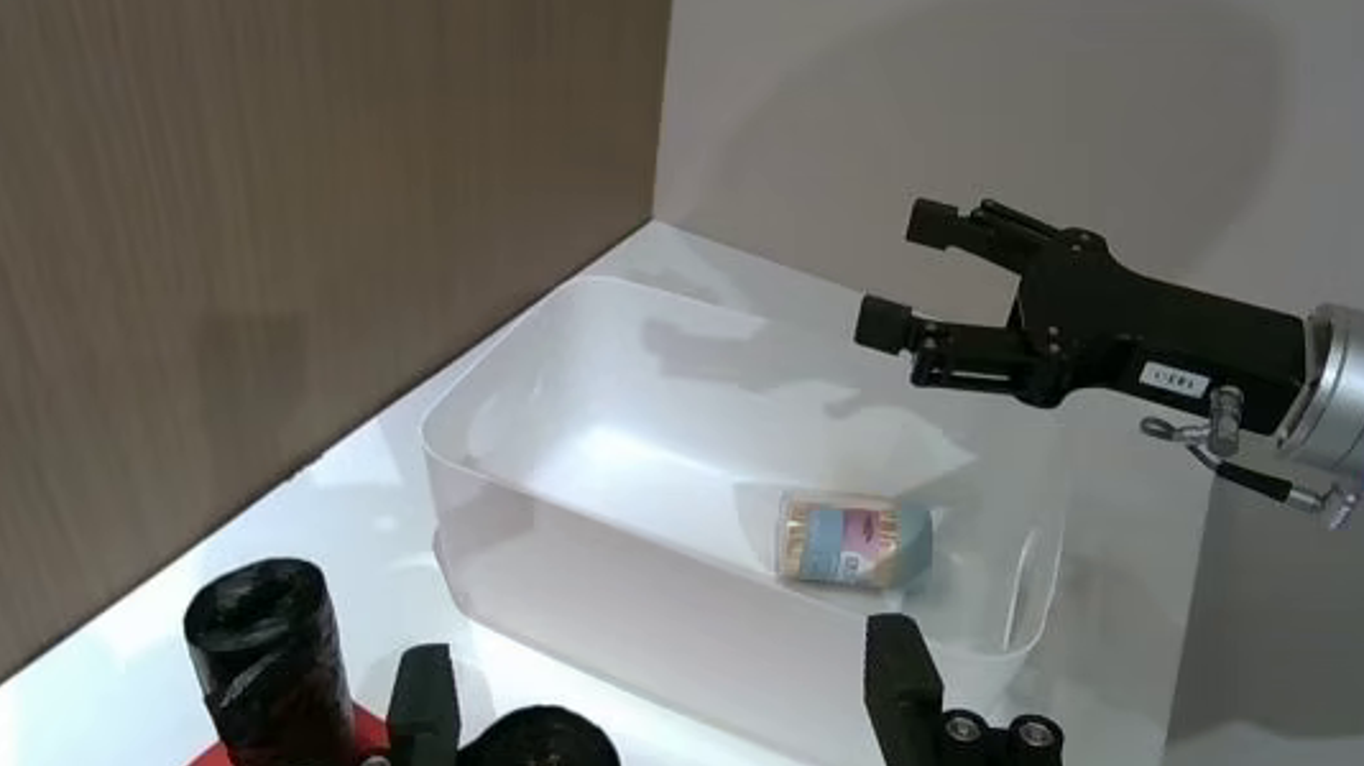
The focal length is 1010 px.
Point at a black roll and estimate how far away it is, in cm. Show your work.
Location: (261, 626)
Opposite edges: (218, 730), (346, 692)
Size in the image = √((346 − 218)² + (730 − 692)²) = 134 px
Real size ≈ 4.7 cm
Distance from the camera = focal length × real size ÷ size in the image = 1010 × 4.7 ÷ 134 = 35.4 cm
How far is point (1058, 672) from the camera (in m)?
0.542
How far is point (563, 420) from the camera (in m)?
0.638
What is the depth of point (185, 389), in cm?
53.5
